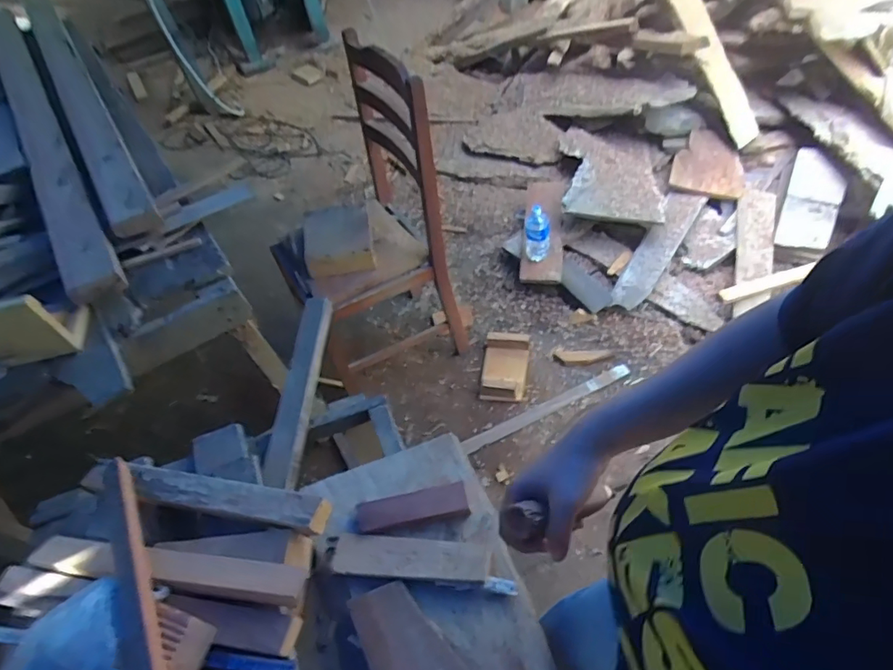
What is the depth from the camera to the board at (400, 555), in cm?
77.3
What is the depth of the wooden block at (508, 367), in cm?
179.5
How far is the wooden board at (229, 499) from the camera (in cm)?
77.7
